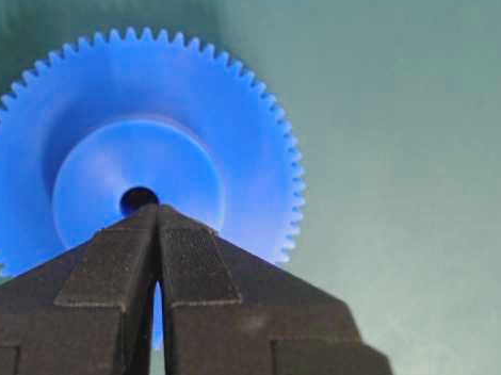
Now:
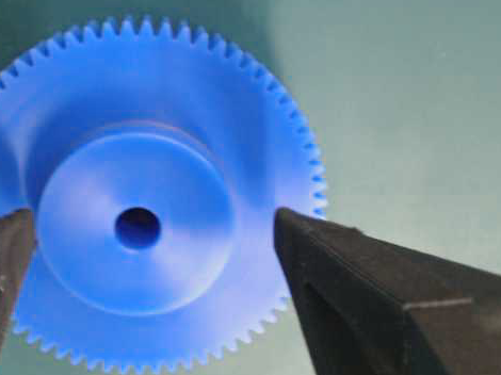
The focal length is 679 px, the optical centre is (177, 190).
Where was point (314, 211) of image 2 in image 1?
[294, 194]
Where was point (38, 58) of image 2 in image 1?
[56, 60]
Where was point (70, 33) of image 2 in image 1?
[83, 38]
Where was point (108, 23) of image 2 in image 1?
[114, 31]
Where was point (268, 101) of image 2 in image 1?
[250, 97]
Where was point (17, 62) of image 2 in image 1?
[38, 63]
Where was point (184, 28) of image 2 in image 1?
[179, 34]
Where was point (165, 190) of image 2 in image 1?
[163, 171]
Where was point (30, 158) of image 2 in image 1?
[47, 146]
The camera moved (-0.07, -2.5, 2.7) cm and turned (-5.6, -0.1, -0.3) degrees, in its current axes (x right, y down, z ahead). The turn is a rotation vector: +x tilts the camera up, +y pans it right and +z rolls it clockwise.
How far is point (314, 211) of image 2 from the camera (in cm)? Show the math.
Same point in image 1: (294, 194)
Lens distortion: small
Without the rotation = (294, 194) rotated by (5.6, 0.1, 0.3) degrees = (296, 128)
Parallax in y = 128 - 211 = -83 px
Pixels from centre = 128 - 190 = -62 px
Depth = (focal length × move down - pixels from centre × move ahead) / parallax = (679 × (-2.5) - (-62) × 2.7) / (-83) = (-1697.5 - (-167.4)) / (-83) = -1530.1 / (-83) = 18.4 cm
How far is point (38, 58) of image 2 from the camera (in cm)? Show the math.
Same point in image 1: (56, 60)
Lens distortion: small
Without the rotation = (56, 60) rotated by (5.6, 0.1, 0.3) degrees = (55, -11)
Parallax in y = -11 - 58 = -69 px
Pixels from centre = -11 - 190 = -201 px
Depth = (focal length × move down - pixels from centre × move ahead) / parallax = (679 × (-2.5) - (-201) × 2.7) / (-69) = (-1697.5 - (-542.7)) / (-69) = -1154.8 / (-69) = 16.7 cm
